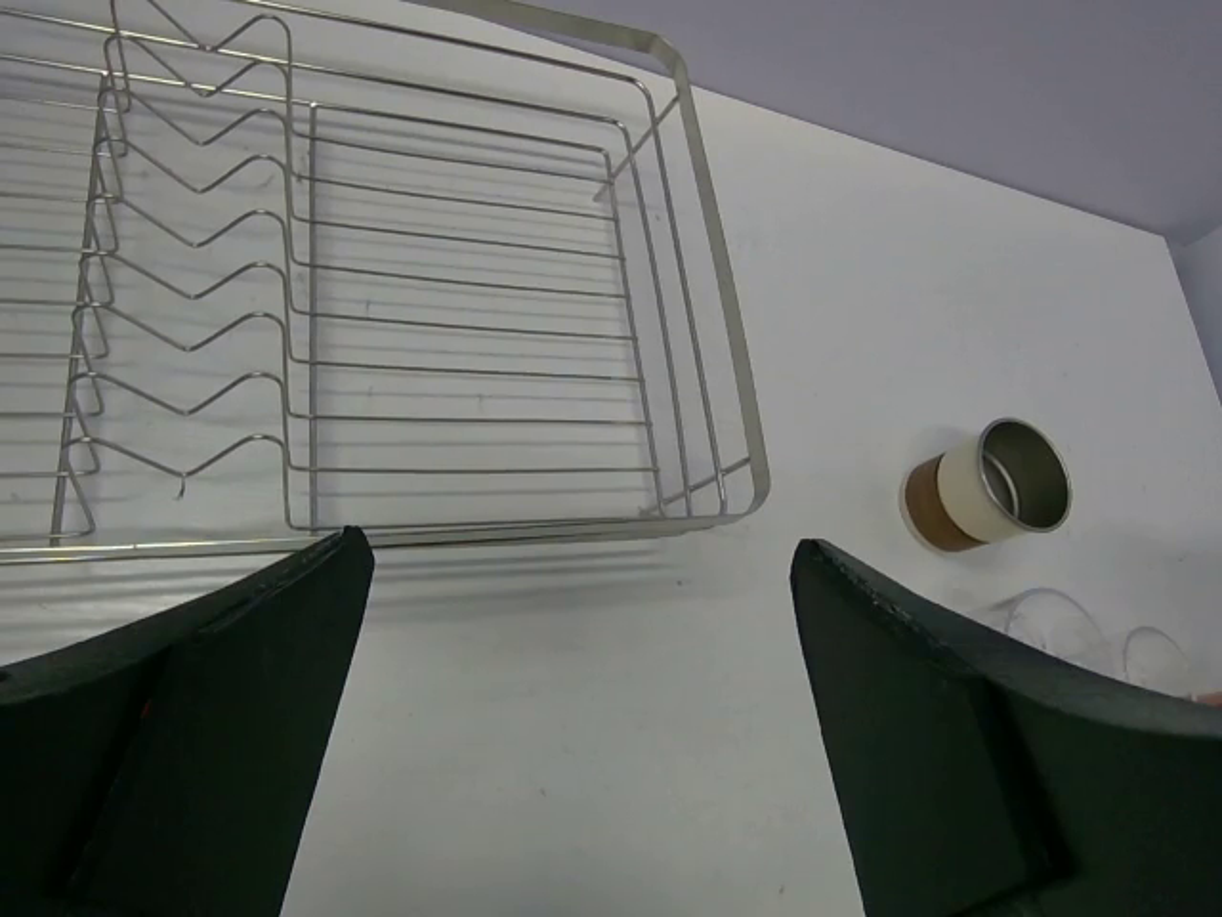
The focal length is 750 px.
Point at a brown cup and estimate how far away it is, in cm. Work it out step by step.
Location: (974, 491)
Endpoints: (918, 536), (1059, 455)
Size in the image = √((1059 - 918)² + (536 - 455)²) = 163 px
Actual size ≈ 10.5 cm
Depth = focal length · actual size / size in the image = 750 · 10.5 / 163 = 48.3 cm
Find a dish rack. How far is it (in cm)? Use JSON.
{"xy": [375, 266], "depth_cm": 45.8}
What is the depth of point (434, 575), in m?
0.408
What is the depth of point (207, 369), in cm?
40.2
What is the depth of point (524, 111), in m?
0.540
